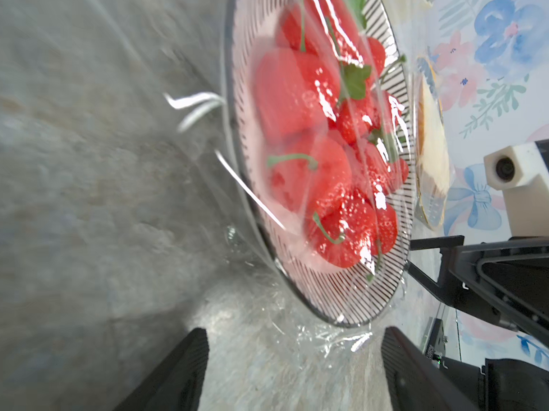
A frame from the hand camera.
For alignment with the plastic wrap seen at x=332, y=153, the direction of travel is right.
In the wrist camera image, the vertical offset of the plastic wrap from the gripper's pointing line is 5.5 cm up.
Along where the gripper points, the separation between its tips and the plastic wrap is 4.8 cm.
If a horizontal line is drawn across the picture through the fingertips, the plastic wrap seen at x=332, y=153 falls above it.
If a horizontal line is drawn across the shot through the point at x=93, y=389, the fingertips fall above it.
